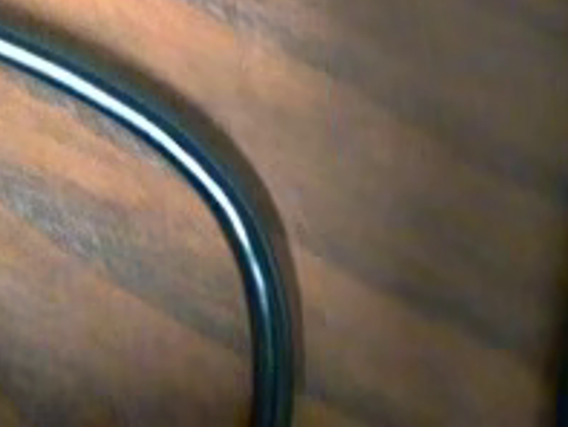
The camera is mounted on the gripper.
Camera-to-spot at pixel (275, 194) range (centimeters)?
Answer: 10.4
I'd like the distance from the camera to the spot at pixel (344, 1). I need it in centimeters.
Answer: 10.9
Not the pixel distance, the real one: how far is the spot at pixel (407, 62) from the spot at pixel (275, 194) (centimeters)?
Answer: 2.1
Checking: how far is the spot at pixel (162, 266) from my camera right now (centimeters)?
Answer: 10.0
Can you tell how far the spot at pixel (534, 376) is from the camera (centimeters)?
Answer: 10.6
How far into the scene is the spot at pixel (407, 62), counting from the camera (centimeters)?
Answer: 10.9
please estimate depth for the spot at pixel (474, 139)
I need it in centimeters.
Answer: 10.9
